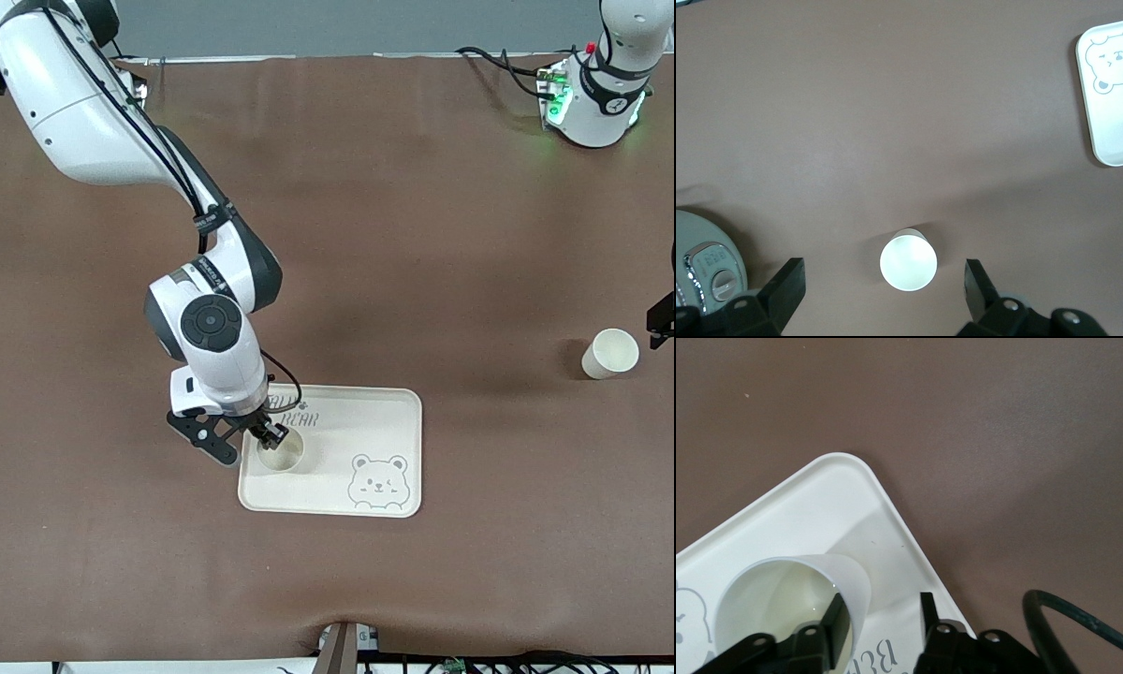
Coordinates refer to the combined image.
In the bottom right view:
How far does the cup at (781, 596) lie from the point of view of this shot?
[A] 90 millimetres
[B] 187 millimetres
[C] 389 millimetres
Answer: B
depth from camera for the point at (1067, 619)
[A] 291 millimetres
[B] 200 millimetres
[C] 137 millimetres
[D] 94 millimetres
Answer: B
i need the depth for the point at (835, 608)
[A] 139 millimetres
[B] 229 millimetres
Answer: A
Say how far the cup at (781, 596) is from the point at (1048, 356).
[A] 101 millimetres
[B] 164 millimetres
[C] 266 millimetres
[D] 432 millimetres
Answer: C
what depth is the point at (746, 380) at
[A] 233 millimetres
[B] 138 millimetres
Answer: A
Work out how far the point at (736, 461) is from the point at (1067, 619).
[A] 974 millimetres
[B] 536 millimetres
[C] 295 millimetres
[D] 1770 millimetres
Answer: C
